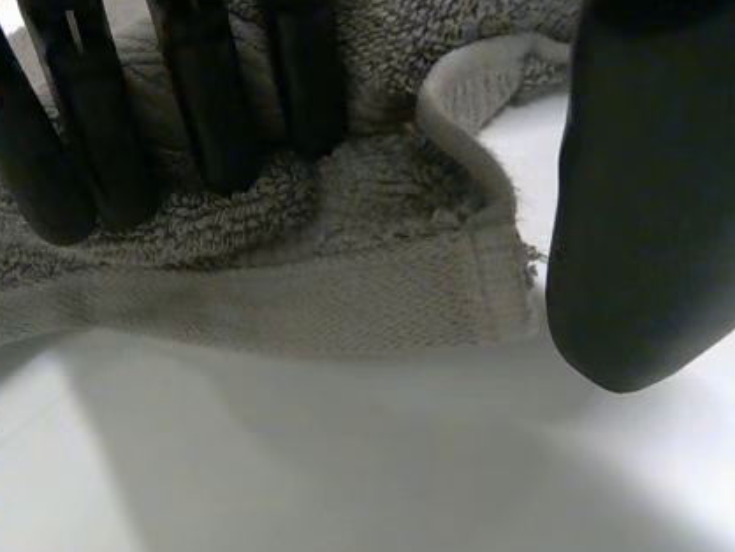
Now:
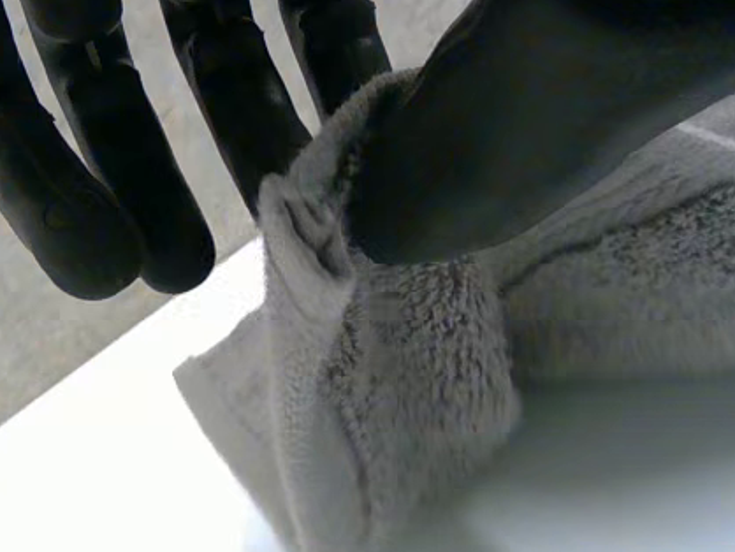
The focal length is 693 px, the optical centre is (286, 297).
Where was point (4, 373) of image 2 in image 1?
out of view
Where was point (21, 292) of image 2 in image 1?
out of view
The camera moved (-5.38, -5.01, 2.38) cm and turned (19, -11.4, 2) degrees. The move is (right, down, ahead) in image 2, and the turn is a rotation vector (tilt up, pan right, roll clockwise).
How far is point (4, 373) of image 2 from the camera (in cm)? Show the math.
In image 1: out of view, so can't triangulate
Depth by eye ≈ 61.3 cm
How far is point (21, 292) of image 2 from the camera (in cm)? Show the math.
In image 1: out of view, so can't triangulate
Depth by eye ≈ 60.5 cm
